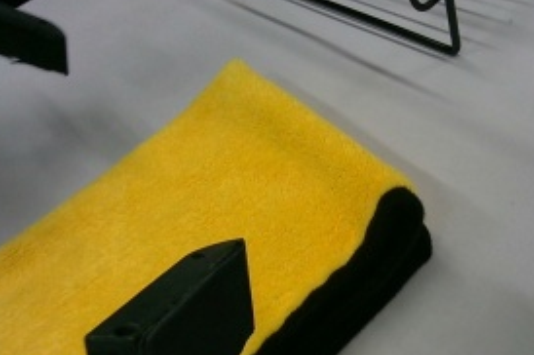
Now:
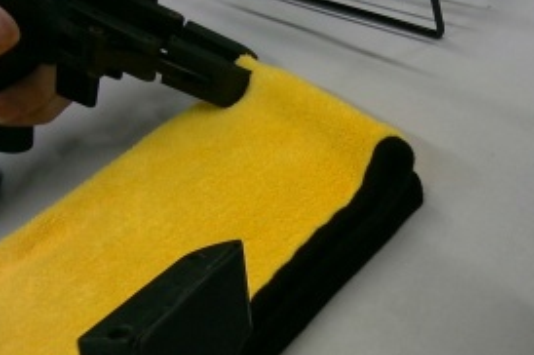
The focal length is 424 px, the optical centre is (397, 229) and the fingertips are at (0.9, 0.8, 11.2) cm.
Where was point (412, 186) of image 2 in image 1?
[419, 242]
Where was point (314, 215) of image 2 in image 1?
[309, 270]
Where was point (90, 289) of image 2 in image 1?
[58, 340]
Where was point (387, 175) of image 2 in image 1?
[392, 232]
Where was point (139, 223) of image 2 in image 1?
[115, 262]
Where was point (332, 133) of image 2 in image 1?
[331, 172]
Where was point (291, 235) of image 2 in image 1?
[282, 292]
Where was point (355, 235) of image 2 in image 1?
[353, 300]
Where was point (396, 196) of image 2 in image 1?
[401, 256]
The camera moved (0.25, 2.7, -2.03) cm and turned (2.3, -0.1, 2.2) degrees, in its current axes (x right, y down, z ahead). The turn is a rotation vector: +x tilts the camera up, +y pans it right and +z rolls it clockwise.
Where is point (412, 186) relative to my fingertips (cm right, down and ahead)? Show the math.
In image 1: (419, 242)
Lens distortion: small
Without the rotation = (419, 242) rotated by (-2.3, 0.1, -2.2) degrees = (421, 258)
Shift in y = 258 − 186 = 72 px
Pixels from centre = 258 − 229 = 29 px
Depth = (focal length × move down − pixels from centre × move ahead) / shift = (424 × 2.7 − 29 × (-2.03)) / 72 = (1144.8 − (-58.87)) / 72 = 1203.67 / 72 = 16.7 cm
Right of the camera = (x − centre x) × depth / focal length = (412 − 397) × 16.7 / 424 = 0.6 cm
Down from the camera = (y − centre y) × depth / focal length = (186 − 229) × 16.7 / 424 = -1.7 cm
Offset = (right, down, depth) − fingertips = (0.6, -1.7, 16.7) − (0.9, 0.8, 11.2) = (-0.3, -2.5, 5.5) cm
Between the fingers? no
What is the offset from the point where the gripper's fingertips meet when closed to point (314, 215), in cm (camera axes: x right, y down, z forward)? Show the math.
In image 1: (309, 270)
Lens distortion: small
Without the rotation = (309, 270) rotated by (-2.3, 0.1, -2.2) degrees = (311, 291)
Shift in y = 291 − 215 = 76 px
Pixels from centre = 291 − 229 = 62 px
Depth = (focal length × move down − pixels from centre × move ahead) / shift = (424 × 2.7 − 62 × (-2.03)) / 76 = (1144.8 − (-125.86)) / 76 = 1270.66 / 76 = 16.7 cm
Right of the camera = (x − centre x) × depth / focal length = (314 − 397) × 16.7 / 424 = -3.3 cm
Down from the camera = (y − centre y) × depth / focal length = (215 − 229) × 16.7 / 424 = -0.6 cm
Offset = (right, down, depth) − fingertips = (-3.3, -0.6, 16.7) − (0.9, 0.8, 11.2) = (-4.2, -1.4, 5.5) cm
Between the fingers? no
